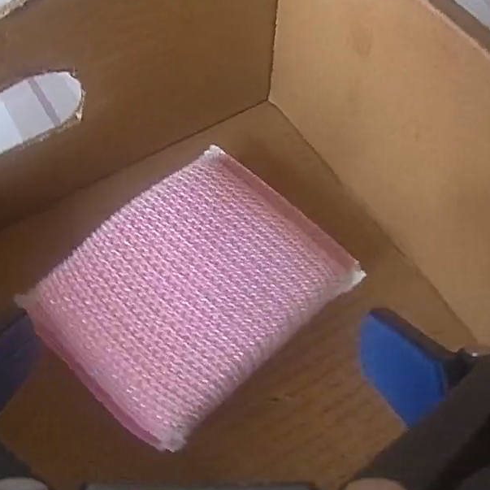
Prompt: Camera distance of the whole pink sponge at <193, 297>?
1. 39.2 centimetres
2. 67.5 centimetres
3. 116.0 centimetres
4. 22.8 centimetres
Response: 4. 22.8 centimetres

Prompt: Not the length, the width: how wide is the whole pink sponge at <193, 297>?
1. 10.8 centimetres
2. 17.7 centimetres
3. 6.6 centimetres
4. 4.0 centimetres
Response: 1. 10.8 centimetres

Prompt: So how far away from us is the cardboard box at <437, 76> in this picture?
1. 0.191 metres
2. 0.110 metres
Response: 1. 0.191 metres

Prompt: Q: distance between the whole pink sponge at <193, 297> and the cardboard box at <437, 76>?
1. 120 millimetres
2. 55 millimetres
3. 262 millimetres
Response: 1. 120 millimetres

